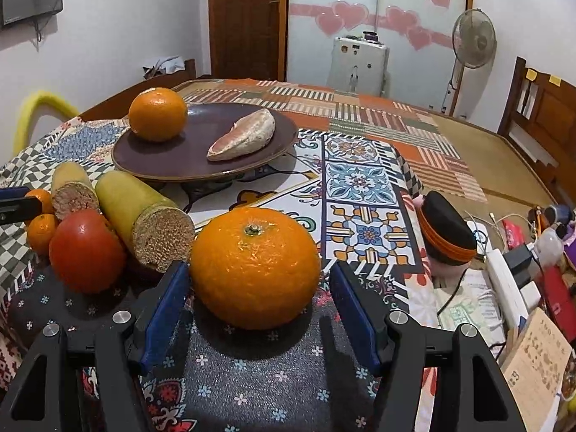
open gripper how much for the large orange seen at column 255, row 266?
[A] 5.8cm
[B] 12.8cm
[A] 5.8cm
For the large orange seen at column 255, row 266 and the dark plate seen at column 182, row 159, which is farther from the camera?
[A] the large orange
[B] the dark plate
[B] the dark plate
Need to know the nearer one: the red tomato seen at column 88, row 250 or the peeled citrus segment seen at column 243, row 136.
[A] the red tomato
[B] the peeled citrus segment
[A] the red tomato
